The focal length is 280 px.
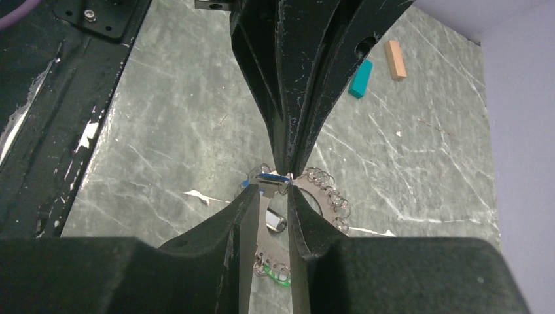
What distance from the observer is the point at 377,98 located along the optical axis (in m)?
0.506

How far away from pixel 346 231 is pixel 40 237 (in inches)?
13.88

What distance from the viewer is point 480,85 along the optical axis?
0.663m

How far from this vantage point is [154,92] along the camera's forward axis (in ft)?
1.135

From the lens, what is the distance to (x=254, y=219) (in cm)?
13.0

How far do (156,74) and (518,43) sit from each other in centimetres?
76.2

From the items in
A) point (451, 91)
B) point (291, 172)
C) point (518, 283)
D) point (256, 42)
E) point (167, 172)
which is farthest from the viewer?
point (451, 91)

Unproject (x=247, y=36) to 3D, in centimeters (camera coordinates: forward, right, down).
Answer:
(12.9, -1.6, -5.4)

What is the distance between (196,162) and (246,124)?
0.280ft

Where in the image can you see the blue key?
(270, 177)

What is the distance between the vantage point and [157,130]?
337mm

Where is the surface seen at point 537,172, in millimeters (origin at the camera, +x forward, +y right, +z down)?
(536, 486, 32)

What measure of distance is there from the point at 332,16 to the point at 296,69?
0.073ft

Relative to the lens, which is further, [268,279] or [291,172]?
[268,279]

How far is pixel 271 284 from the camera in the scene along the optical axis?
0.349m

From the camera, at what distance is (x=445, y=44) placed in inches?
25.28

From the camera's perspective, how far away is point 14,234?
259 millimetres

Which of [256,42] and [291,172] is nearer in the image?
[256,42]
